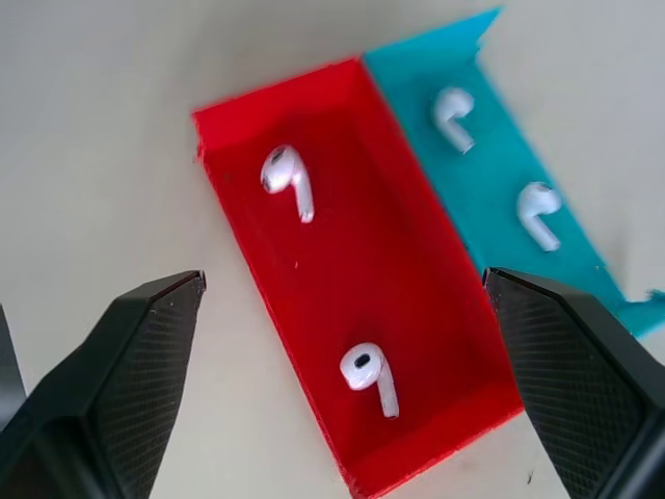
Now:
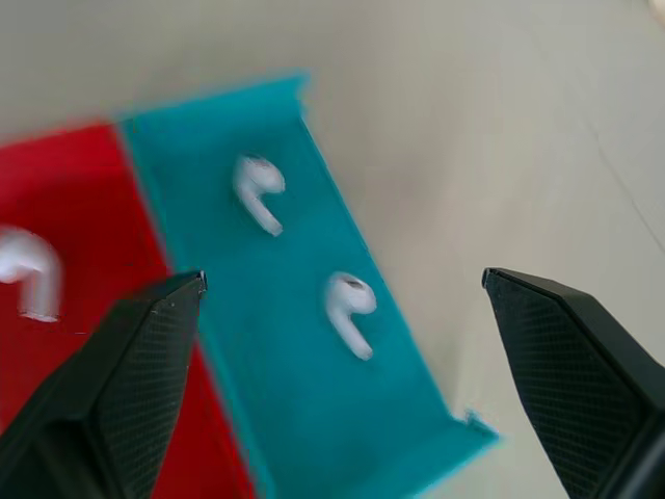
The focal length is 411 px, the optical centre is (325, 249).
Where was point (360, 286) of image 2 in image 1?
[546, 190]
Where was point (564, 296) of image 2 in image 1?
on the gripper
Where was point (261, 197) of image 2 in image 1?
[453, 120]
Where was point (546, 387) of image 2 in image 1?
on the gripper
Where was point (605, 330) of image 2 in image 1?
on the gripper
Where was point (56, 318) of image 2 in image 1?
[312, 217]
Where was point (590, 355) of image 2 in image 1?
on the gripper
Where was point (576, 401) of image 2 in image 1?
on the gripper
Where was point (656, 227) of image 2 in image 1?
out of view
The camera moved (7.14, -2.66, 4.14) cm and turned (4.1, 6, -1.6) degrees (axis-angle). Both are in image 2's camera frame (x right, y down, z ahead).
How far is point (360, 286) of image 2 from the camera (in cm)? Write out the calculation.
Match in image 1: (546, 190)
Lens distortion: small
Without the rotation = (546, 190) rotated by (-4.1, -6, 1.6) degrees = (493, 227)
Shift in x = 493 − 360 = 133 px
Pixels from centre = 493 − 325 = 168 px
Depth = (focal length × move right − pixels from centre × move ahead) ÷ shift = (411 × 7.14 − 168 × 4.14) ÷ 133 = (2934.54 − 695.52) ÷ 133 = 2239.02 ÷ 133 = 16.8 cm
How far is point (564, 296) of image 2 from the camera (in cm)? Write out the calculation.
Match in image 1: it moves with the camera, so can't triangulate
Estimated depth ≈ 7.3 cm
